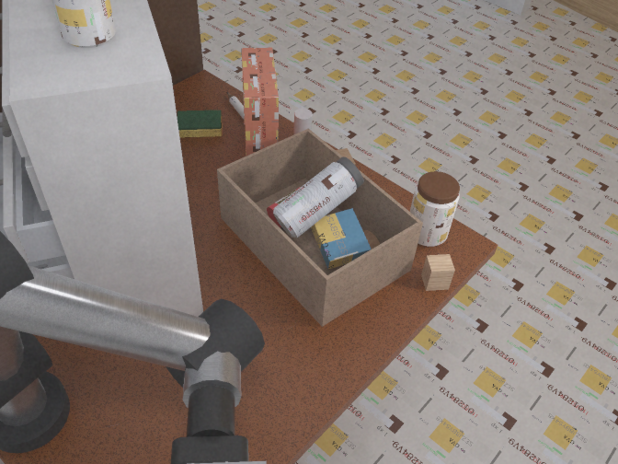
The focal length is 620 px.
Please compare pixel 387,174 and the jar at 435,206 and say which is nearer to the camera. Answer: The jar at 435,206
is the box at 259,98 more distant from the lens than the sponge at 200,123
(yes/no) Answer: No
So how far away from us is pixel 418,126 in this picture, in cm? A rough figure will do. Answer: 246 centimeters
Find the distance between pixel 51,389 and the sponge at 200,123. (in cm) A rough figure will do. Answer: 64 centimeters
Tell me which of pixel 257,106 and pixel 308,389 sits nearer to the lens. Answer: Pixel 308,389
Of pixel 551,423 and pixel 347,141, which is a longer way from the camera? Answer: Pixel 347,141
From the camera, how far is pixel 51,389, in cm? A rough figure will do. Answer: 87 centimeters
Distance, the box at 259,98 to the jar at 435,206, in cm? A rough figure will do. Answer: 36 centimeters
